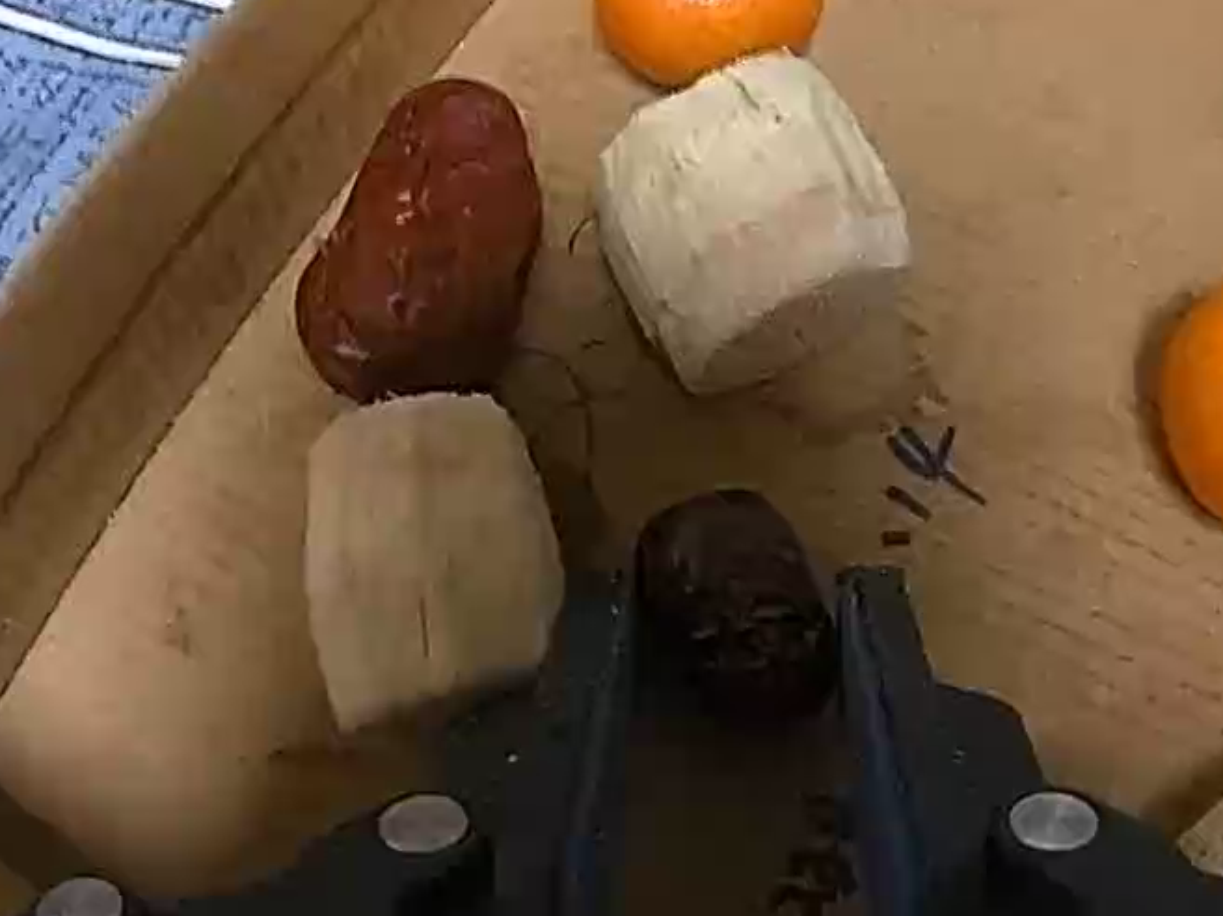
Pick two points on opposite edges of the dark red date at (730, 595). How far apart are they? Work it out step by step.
Actual size ≈ 2.7 cm
Edge pixels: (714, 490), (751, 731)
Size in the image = √((751 - 714)² + (731 - 490)²) = 244 px
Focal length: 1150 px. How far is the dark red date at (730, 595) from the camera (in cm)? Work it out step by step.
Distance = focal length · actual size / size in the image = 1150 · 2.7 / 244 = 12.7 cm
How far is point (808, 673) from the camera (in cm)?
11.9
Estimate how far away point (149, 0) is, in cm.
16.6
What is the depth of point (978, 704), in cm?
9.4
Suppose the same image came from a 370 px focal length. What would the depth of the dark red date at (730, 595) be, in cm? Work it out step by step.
Distance = focal length · actual size / size in the image = 370 · 2.7 / 244 = 4.1 cm
